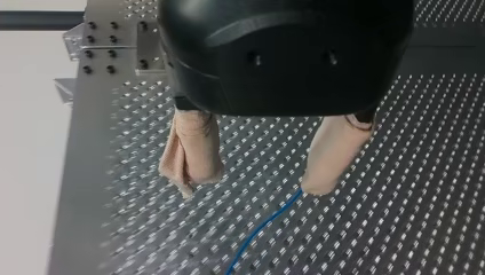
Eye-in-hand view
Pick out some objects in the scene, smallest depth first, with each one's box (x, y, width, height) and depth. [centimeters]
metal bracket: [54, 78, 23, 29]; 46.0 cm
metal bracket: [136, 21, 29, 55]; 48.9 cm
metal bracket: [63, 23, 21, 38]; 51.3 cm
black metal bar: [0, 11, 84, 20]; 53.6 cm

